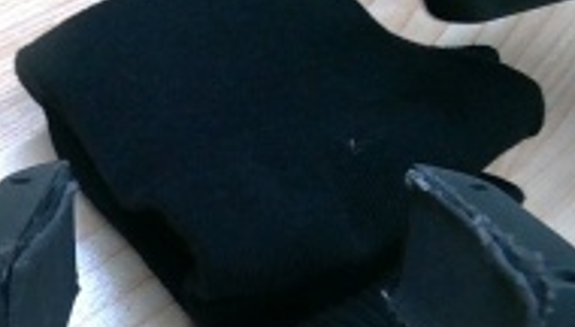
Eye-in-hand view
Could you work out the distance between the spot at column 77, row 95 and the spot at column 570, row 222?
A: 5 inches
B: 19 inches
C: 3 inches
D: 10 inches
A
which is deeper the spot at column 379, row 83 or the spot at column 570, row 222
A: the spot at column 570, row 222
B: the spot at column 379, row 83
A
the depth at the spot at column 77, row 95?
A: 3 inches
B: 5 inches
C: 2 inches
B
I want to know how far the spot at column 413, row 22 is from the camera.
A: 8 inches
B: 18 inches
A
